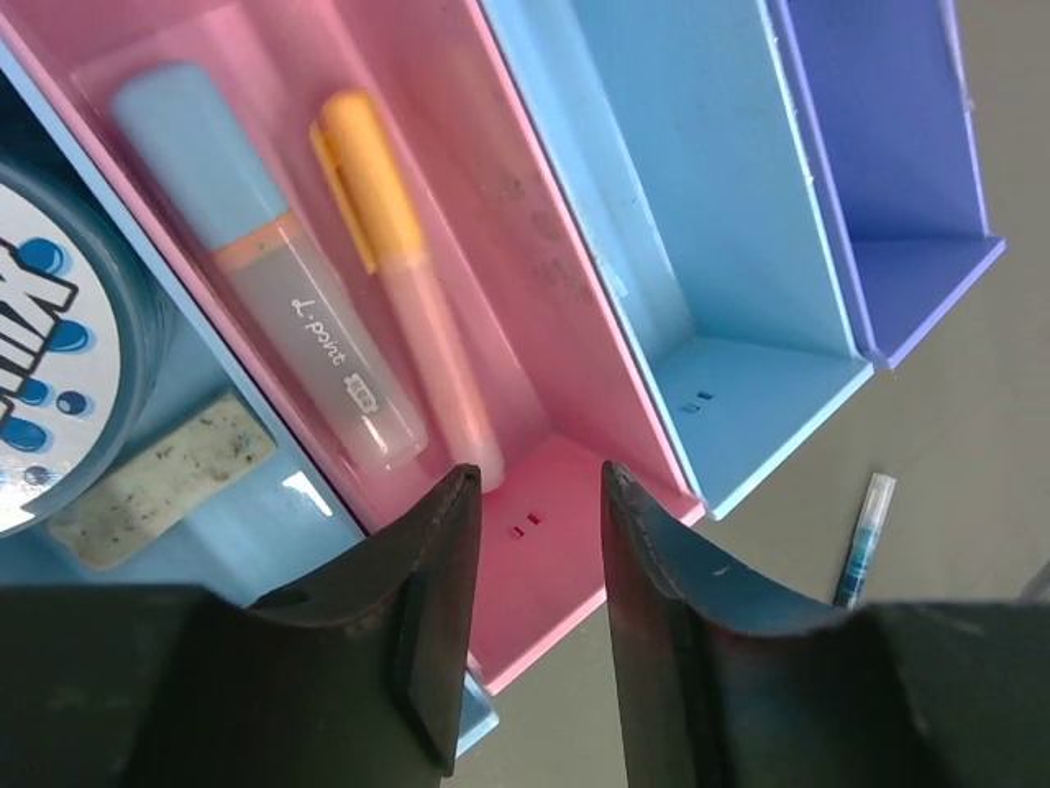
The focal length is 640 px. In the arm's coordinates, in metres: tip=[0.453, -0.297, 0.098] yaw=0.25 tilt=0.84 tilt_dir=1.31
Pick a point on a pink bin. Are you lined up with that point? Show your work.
Pink bin: pixel (563, 389)
Spot straight below the gripper: (452, 432)
Gap right in the picture ~ 0.035 m
Gap up in the picture ~ 0.011 m
Picture right, in the arm's axes = (cos(yaw), sin(yaw)) = (cos(0.25), sin(0.25)) = (0.969, 0.247)
Picture up, in the arm's axes = (-sin(yaw), cos(yaw)) = (-0.247, 0.969)
Move = gap right * picture right + gap up * picture up = 0.035 * (0.969, 0.247) + 0.011 * (-0.247, 0.969) = (0.031, 0.019) m
New position = tip + move = (0.453, -0.297) + (0.031, 0.019) = (0.484, -0.278) m
Length of the move = sqrt(0.031**2 + 0.019**2) = 0.036 m
Lined up (within 0.02 m)? 0.036 >= 0.02, so no
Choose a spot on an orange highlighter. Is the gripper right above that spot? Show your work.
Orange highlighter: pixel (351, 146)
Spot straight below the gripper: (452, 432)
Gap right in the picture ~ -0.029 m
Gap up in the picture ~ 0.079 m
Picture right, in the arm's axes = (cos(yaw), sin(yaw)) = (cos(0.25), sin(0.25)) = (0.969, 0.247)
Picture up, in the arm's axes = (-sin(yaw), cos(yaw)) = (-0.247, 0.969)
Move = gap right * picture right + gap up * picture up = -0.029 * (0.969, 0.247) + 0.079 * (-0.247, 0.969) = (-0.048, 0.069) m
New position = tip + move = (0.453, -0.297) + (-0.048, 0.069) = (0.405, -0.228) m
Length of the move = sqrt((-0.048)**2 + 0.069**2) = 0.084 m
Lined up (within 0.02 m)? 0.084 >= 0.02, so no
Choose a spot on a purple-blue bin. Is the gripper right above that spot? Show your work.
Purple-blue bin: pixel (876, 81)
Spot straight below the gripper: (452, 432)
Gap right in the picture ~ 0.148 m
Gap up in the picture ~ 0.113 m
Picture right, in the arm's axes = (cos(yaw), sin(yaw)) = (cos(0.25), sin(0.25)) = (0.969, 0.247)
Picture up, in the arm's axes = (-sin(yaw), cos(yaw)) = (-0.247, 0.969)
Move = gap right * picture right + gap up * picture up = 0.148 * (0.969, 0.247) + 0.113 * (-0.247, 0.969) = (0.116, 0.146) m
New position = tip + move = (0.453, -0.297) + (0.116, 0.146) = (0.569, -0.151) m
Length of the move = sqrt(0.116**2 + 0.146**2) = 0.186 m
Lined up (within 0.02 m)? 0.186 >= 0.02, so no
